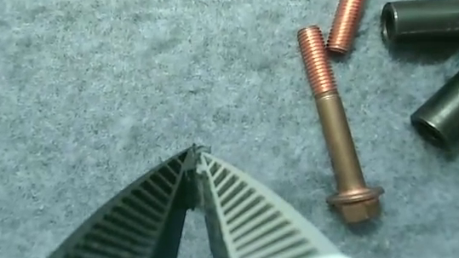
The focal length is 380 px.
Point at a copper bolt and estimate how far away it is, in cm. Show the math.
Position in the image: (355, 199)
Edges: (304, 67), (364, 219)
Size in pixels = sqrt((364 - 304)^2 + (219 - 67)^2) = 163 px
Real size ≈ 6.0 cm
Depth = focal length * real size / size in pixels = 380 * 6.0 / 163 = 14.0 cm
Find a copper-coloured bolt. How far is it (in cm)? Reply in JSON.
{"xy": [347, 15], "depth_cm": 14.9}
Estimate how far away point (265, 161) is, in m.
0.154
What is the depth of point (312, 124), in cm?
15.3
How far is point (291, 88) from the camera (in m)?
0.156
